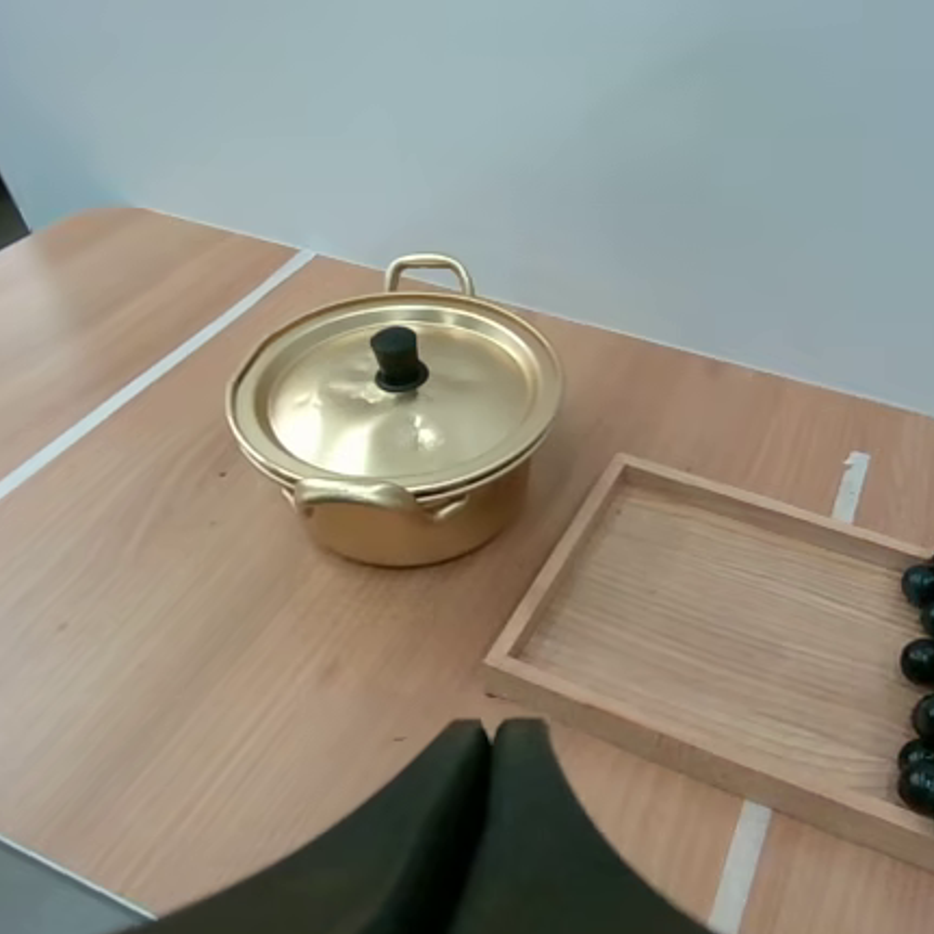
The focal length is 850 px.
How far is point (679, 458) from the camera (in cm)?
51.3
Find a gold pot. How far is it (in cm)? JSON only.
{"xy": [395, 425], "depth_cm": 40.9}
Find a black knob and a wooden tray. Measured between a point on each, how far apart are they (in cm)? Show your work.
Black knob: pixel (401, 358), depth ≈ 41.4 cm
Wooden tray: pixel (727, 638), depth ≈ 40.9 cm
Offset across the image ≈ 20.9 cm
Depth offset = 41.4 − 40.9 = 0.5 cm
Distance = √(offset across the image² + depth offset²) = √(20.9² + 0.5²) = 20.9 cm
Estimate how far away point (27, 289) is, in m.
0.62
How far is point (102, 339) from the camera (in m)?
0.58
